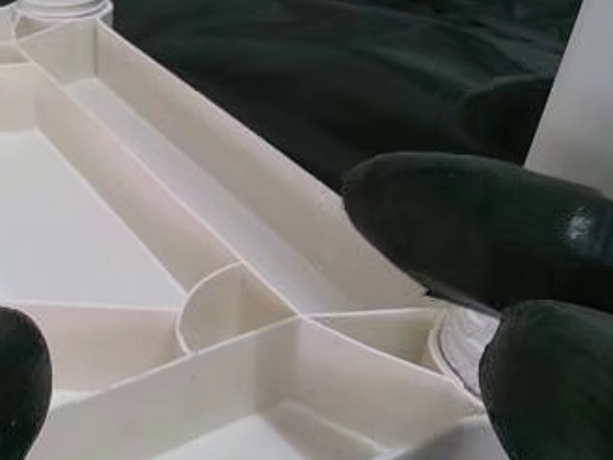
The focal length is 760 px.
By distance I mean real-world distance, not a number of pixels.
Measured point to point, the spot at x=177, y=123 and the spot at x=470, y=321 are 0.194 meters apart.
Comparing how far the spot at x=133, y=135 and the spot at x=306, y=431 are from the camera, the nearer is the spot at x=306, y=431.
Between the spot at x=6, y=157 and the spot at x=105, y=257, the one lying at greater depth is the spot at x=6, y=157.
